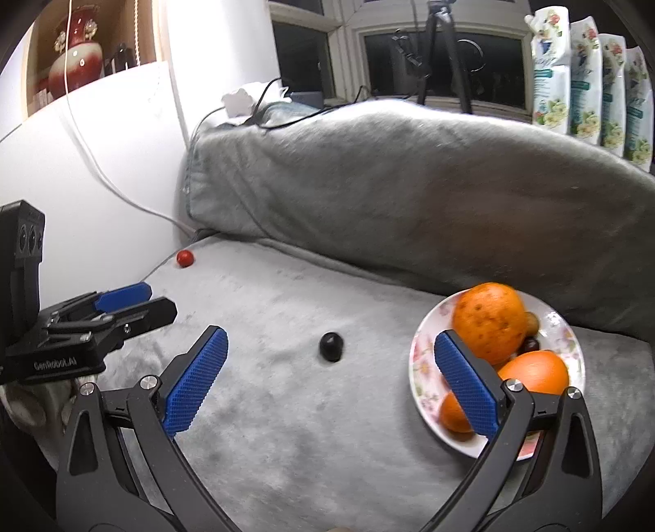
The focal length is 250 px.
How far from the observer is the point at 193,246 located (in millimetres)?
442

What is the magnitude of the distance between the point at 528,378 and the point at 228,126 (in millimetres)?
550

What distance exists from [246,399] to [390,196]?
0.240m

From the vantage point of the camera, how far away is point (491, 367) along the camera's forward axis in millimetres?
74

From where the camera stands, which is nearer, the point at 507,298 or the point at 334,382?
the point at 507,298

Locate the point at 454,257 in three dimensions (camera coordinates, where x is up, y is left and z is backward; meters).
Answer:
(0.001, -0.131, -0.240)

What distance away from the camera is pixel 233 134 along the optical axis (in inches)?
13.17

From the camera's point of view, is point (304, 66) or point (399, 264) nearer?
point (399, 264)

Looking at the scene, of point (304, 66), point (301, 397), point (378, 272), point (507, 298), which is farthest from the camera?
point (304, 66)

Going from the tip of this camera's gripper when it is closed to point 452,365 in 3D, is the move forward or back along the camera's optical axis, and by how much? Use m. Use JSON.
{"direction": "back", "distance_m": 0.041}

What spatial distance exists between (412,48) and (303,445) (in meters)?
0.445

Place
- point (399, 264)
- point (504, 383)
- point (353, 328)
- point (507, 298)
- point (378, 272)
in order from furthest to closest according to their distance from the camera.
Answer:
point (378, 272) > point (399, 264) > point (353, 328) > point (507, 298) > point (504, 383)

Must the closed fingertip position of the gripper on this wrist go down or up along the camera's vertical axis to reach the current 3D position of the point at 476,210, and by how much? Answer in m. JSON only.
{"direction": "up", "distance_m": 0.080}

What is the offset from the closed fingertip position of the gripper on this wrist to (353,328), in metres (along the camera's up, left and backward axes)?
(-0.036, -0.025, -0.125)

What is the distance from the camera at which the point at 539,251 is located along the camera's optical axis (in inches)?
7.25

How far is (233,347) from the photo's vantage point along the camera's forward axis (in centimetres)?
25.2

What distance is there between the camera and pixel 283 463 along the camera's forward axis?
14.7 centimetres

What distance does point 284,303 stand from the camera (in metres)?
0.299

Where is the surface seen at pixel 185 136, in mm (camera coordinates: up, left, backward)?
(241, 285, -400)

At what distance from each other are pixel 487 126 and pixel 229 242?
1.419ft

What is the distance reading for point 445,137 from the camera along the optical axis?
186 millimetres

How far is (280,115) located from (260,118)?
4.2 cm

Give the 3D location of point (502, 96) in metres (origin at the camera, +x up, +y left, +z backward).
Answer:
(0.609, -0.654, -0.631)

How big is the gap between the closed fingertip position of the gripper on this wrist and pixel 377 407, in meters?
0.110

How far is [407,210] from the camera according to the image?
236mm

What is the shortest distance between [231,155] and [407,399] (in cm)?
39.3

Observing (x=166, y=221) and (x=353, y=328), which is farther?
(x=166, y=221)
